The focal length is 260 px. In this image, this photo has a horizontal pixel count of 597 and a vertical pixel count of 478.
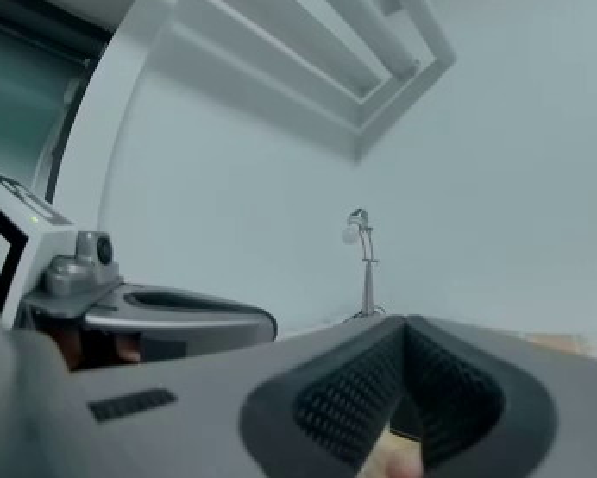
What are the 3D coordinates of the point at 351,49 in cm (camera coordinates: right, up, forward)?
(17.1, 82.1, 94.5)

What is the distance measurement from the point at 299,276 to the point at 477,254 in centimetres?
63.5

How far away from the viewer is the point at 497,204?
0.662 m

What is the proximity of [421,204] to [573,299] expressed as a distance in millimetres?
620

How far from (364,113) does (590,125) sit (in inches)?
38.82

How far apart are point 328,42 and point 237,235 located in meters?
0.852

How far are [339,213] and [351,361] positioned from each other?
3.459 feet

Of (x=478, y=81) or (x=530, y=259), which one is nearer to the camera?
(x=530, y=259)

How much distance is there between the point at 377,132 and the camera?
1086 millimetres

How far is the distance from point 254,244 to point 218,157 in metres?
0.293

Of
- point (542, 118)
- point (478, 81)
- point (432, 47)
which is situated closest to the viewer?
point (542, 118)

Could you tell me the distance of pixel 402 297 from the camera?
0.953m

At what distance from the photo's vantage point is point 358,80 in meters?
1.121

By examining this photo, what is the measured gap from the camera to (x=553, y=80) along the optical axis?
18.51 inches

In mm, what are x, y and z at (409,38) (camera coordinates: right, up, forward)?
(468, 975, 950)

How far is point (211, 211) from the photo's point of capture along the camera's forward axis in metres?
0.822

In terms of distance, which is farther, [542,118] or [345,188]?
[345,188]

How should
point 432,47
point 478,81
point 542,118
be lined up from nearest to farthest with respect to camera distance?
point 542,118, point 478,81, point 432,47

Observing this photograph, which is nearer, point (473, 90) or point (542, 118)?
point (542, 118)

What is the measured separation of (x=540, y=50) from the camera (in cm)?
48.5

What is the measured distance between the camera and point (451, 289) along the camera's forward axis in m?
0.795

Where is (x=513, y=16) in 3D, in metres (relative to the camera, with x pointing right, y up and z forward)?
(0.774, 0.892, 0.546)

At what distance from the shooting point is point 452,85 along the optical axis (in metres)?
0.783
